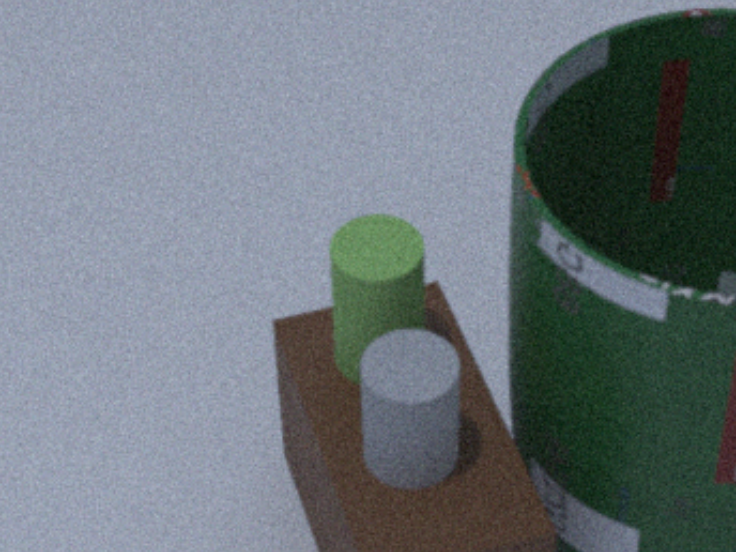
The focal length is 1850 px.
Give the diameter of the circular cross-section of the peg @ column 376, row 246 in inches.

0.7

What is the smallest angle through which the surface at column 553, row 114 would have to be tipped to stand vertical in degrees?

0

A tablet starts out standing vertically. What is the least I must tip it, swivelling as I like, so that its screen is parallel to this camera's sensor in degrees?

46

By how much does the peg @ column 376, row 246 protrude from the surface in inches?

1.2

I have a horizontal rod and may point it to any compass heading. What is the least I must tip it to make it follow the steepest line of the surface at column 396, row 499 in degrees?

2

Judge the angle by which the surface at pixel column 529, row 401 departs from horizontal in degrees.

88

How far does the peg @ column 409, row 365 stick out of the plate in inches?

1.0

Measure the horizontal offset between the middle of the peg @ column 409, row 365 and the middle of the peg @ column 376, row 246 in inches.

1.1

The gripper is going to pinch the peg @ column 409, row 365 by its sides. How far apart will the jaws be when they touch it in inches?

0.7

